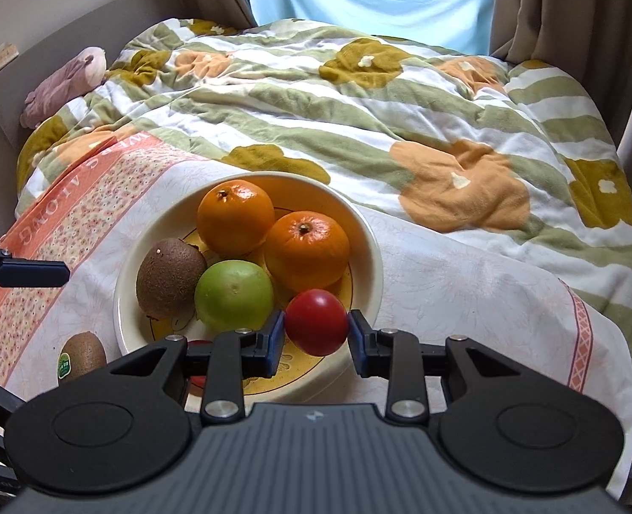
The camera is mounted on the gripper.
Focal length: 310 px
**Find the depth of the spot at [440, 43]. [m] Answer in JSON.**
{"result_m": 1.022}

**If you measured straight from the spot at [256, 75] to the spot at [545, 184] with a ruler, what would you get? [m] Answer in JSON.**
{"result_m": 0.808}

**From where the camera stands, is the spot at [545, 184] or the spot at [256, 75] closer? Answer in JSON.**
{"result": "spot at [545, 184]"}

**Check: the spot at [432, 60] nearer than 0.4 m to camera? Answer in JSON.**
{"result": false}

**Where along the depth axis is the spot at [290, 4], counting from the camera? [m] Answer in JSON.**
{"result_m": 1.170}

